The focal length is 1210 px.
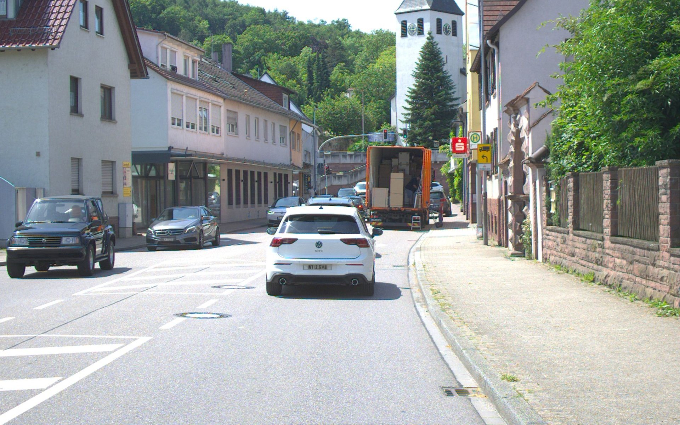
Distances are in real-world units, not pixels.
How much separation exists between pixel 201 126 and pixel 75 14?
17.3 metres

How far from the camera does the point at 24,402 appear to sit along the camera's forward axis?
9.07 metres

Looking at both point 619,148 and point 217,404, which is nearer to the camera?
point 217,404

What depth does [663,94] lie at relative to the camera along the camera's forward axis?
18.8 meters

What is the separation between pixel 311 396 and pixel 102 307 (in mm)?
8247

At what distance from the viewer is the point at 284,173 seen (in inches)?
3128

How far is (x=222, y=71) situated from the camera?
76609 mm

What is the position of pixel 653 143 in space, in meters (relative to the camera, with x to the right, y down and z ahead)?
(4.82, -0.98, 18.50)

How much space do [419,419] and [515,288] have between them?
11432 mm

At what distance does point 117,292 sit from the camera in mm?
20082

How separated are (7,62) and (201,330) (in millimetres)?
29846

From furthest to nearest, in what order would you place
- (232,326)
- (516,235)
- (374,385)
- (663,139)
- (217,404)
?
(516,235), (663,139), (232,326), (374,385), (217,404)

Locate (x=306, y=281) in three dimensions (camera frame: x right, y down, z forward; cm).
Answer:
(-48, 112, 1877)

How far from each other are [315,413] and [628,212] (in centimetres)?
1059

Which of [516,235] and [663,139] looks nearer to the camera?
[663,139]

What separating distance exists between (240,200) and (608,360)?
187 ft

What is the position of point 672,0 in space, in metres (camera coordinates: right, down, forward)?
(5.25, -3.25, 19.05)

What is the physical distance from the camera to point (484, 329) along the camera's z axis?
1376 cm

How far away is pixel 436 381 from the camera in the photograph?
1047 centimetres

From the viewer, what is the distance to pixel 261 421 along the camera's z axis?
843cm

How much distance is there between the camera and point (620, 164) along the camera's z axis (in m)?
19.7

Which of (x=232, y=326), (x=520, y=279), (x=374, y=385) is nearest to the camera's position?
(x=374, y=385)

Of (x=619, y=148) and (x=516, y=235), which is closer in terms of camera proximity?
(x=619, y=148)
